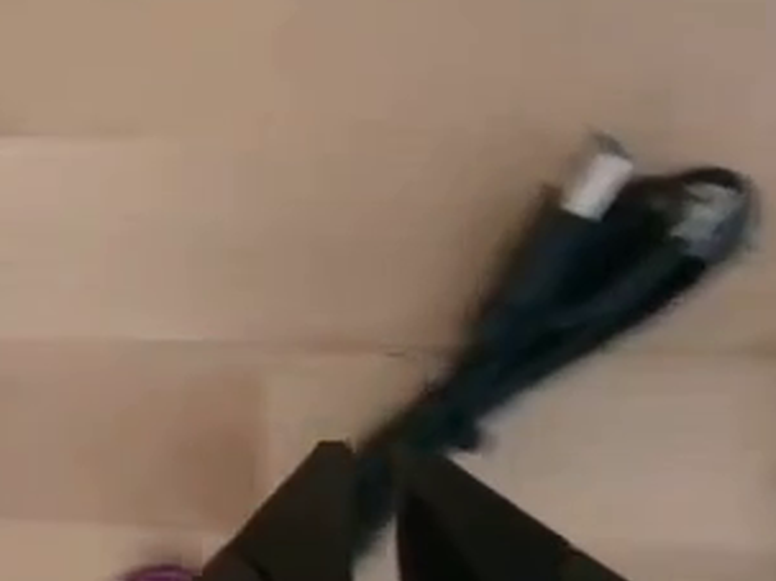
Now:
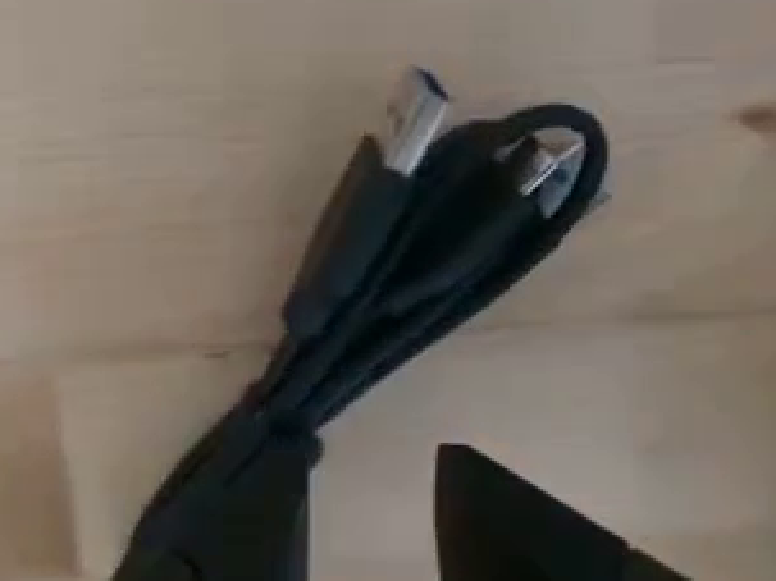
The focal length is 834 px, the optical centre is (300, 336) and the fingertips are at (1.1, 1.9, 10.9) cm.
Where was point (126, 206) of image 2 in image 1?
[344, 224]
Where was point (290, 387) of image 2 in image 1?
[465, 384]
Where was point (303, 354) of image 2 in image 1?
[477, 358]
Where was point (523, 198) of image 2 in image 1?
[674, 240]
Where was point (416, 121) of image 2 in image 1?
[590, 173]
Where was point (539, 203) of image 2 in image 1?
[688, 245]
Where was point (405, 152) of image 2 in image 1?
[580, 197]
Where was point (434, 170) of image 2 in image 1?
[604, 213]
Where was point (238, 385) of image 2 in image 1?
[417, 381]
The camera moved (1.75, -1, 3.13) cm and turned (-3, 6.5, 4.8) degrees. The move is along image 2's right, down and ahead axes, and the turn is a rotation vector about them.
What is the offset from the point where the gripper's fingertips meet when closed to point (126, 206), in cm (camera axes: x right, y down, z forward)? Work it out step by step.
Match in image 1: (344, 224)
Lens distortion: small
Without the rotation = (344, 224) rotated by (3, -6.5, -4.8) degrees = (238, 180)
Shift in x = 238 - 126 = 112 px
Pixels from centre = 238 - 300 = -62 px
Depth = (focal length * move right - pixels from centre * move ahead) / shift = (834 * 1.75 - (-62) * 3.13) / 112 = (1459.5 - (-194.06)) / 112 = 1653.56 / 112 = 14.8 cm
Right of the camera = (x - centre x) * depth / focal length = (126 - 300) * 14.8 / 834 = -3.1 cm
Down from the camera = (y - centre y) * depth / focal length = (206 - 336) * 14.8 / 834 = -2.3 cm
From the fingertips = (right, down, depth) - fingertips = (-3.1, -2.3, 14.8) - (1.1, 1.9, 10.9) = (-4.2, -4.2, 3.9) cm
Between the fingers? no
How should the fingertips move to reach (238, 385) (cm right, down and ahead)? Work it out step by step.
Match in image 1: (417, 381)
Lens distortion: small
Without the rotation = (417, 381) rotated by (3, -6.5, -4.8) degrees = (323, 331)
Shift in x = 323 - 238 = 85 px
Pixels from centre = 323 - 300 = 23 px
Depth = (focal length * move right - pixels from centre * move ahead) / shift = (834 * 1.75 - 23 * 3.13) / 85 = (1459.5 - 71.99) / 85 = 1387.51 / 85 = 16.3 cm
Right of the camera = (x - centre x) * depth / focal length = (238 - 300) * 16.3 / 834 = -1.2 cm
Down from the camera = (y - centre y) * depth / focal length = (385 - 336) * 16.3 / 834 = 1.0 cm
From the fingertips = (right, down, depth) - fingertips = (-1.2, 1.0, 16.3) - (1.1, 1.9, 10.9) = (-2.3, -0.9, 5.4) cm
Between the fingers? no
